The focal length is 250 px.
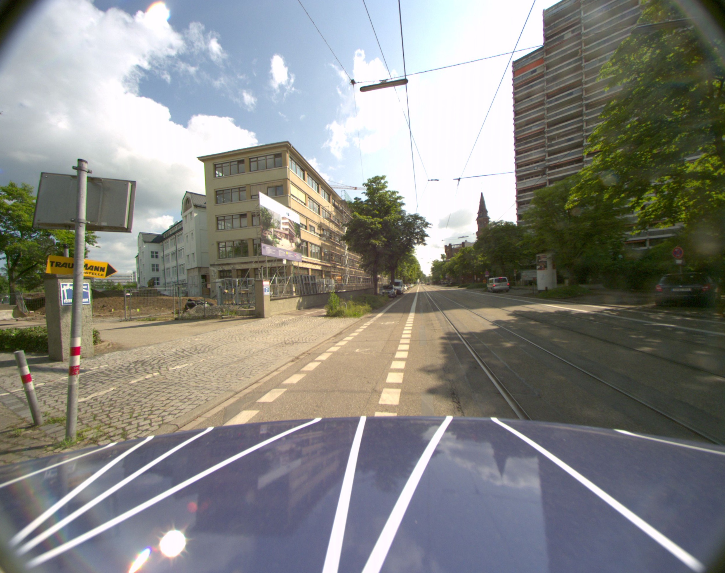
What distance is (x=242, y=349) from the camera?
7.50 m

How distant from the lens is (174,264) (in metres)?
69.2

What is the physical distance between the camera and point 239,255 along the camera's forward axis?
140 feet

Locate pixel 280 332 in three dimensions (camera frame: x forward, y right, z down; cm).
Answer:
(994, -324, 168)

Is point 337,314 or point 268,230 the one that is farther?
point 268,230

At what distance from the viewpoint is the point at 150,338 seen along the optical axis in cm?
898

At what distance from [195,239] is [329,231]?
24.4 m

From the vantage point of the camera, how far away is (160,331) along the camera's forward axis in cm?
1071

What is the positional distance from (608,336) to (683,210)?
15.6 meters

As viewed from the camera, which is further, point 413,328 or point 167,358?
point 413,328

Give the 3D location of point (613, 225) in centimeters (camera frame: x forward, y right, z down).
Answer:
(1926, 1888, -481)

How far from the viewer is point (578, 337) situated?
6.78m

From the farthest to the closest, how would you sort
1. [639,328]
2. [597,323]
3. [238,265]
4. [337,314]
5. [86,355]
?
[238,265], [337,314], [597,323], [639,328], [86,355]

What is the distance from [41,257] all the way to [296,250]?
23.9 metres

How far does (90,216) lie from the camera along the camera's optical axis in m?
3.03

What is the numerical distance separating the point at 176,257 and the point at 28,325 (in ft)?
200

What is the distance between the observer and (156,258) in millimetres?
77016

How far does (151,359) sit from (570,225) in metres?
28.8

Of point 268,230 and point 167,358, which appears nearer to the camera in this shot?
point 167,358

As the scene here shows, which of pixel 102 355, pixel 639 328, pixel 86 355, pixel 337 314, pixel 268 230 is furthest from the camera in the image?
pixel 268 230

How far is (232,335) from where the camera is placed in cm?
935

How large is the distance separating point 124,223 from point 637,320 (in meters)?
14.2

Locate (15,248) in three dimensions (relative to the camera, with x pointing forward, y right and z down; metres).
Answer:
(21.19, -29.03, -3.39)
